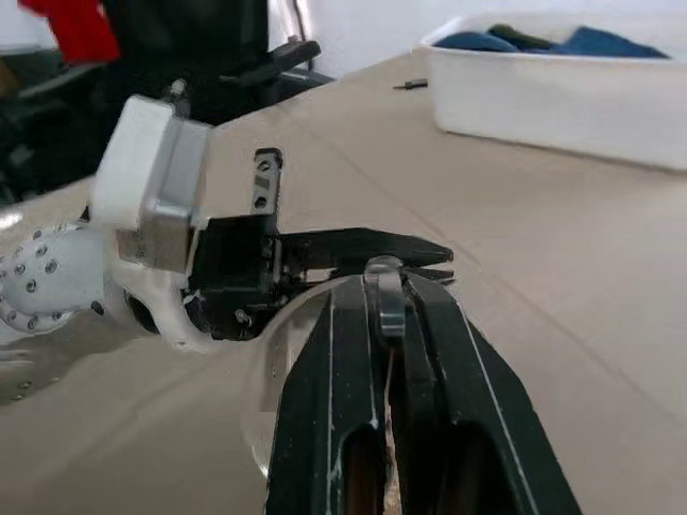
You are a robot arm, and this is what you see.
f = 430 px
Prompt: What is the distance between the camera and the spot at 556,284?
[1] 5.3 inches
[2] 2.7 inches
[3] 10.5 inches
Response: 3

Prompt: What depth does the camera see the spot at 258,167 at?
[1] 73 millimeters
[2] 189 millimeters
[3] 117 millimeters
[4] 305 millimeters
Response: 2

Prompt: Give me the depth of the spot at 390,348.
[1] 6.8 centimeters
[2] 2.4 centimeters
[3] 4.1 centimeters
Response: 1

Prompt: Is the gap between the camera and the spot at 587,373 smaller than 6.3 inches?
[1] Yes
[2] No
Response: 2

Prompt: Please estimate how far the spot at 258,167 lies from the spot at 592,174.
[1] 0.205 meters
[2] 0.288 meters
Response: 2

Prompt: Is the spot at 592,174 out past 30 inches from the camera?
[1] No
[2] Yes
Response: 1

